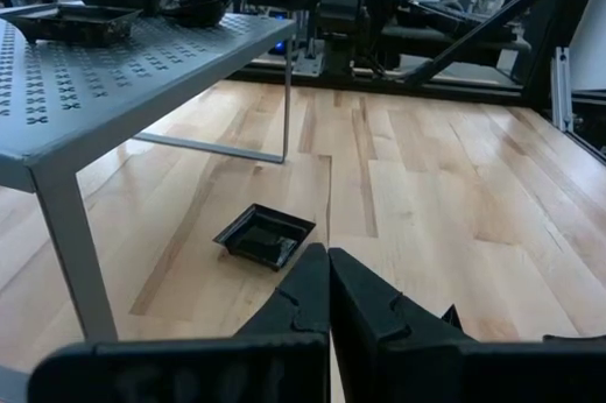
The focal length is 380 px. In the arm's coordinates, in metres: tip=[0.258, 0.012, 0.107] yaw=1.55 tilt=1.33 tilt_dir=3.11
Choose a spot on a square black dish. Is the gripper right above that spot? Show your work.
Square black dish: pixel (266, 233)
Where the gripper would land: below the picture
Error right in the picture ≈ -0.030 m
Error up in the picture ≈ 0.172 m
Picture right, in the arm's axes = (cos(yaw), sin(yaw)) = (cos(1.55), sin(1.55)) = (0.021, 1.000)
Picture up, in the arm's axes = (-sin(yaw), cos(yaw)) = (-1.000, 0.021)
Move = error right * picture right + error up * picture up = -0.030 * (0.021, 1.000) + 0.172 * (-1.000, 0.021) = (-0.173, -0.026) m
Target = tip + move = (0.258, 0.012) + (-0.173, -0.026) = (0.085, -0.014) m
Distance to move = sqrt((-0.173)^2 + (-0.026)^2) = 0.175 m
Lined up (within 0.02 m)? 0.175 >= 0.02, so no
